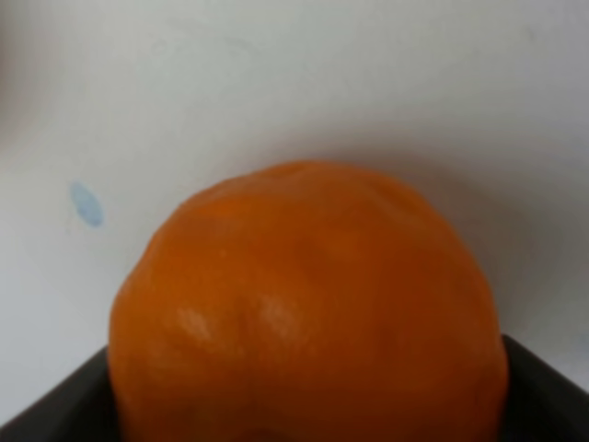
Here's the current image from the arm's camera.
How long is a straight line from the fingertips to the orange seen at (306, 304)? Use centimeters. 4.3 cm
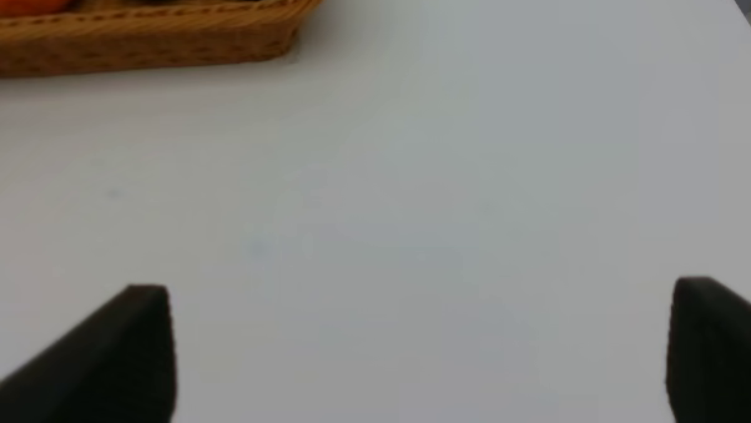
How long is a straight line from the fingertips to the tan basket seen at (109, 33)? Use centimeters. 41.2 cm
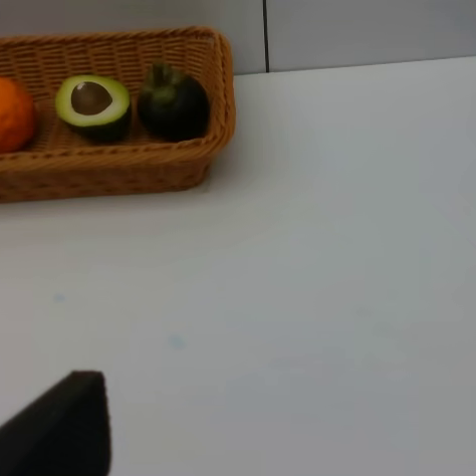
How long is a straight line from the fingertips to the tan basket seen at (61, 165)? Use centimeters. 41.1 cm
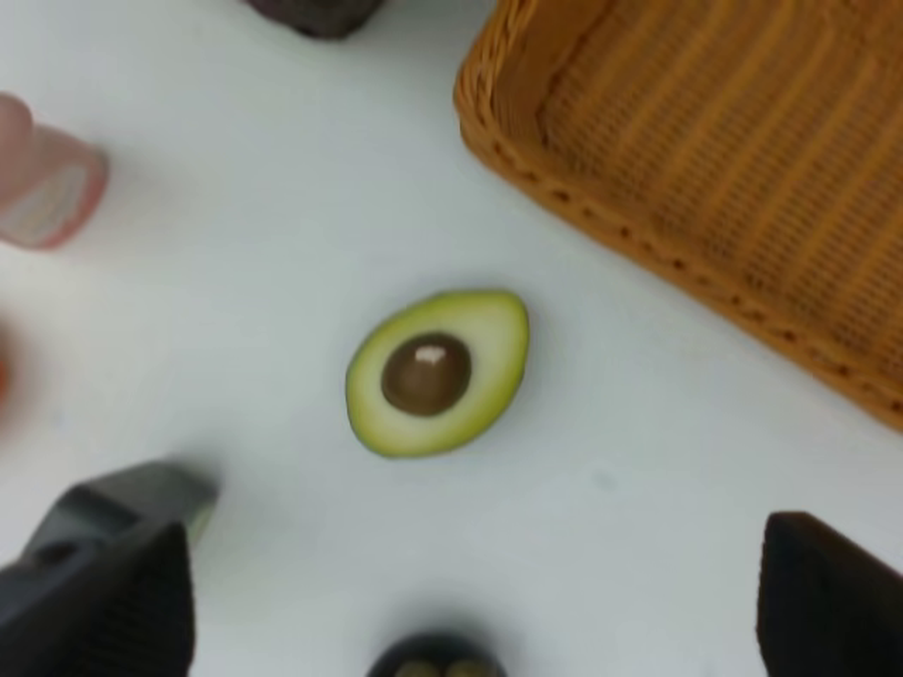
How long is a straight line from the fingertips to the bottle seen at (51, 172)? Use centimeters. 29.4 cm
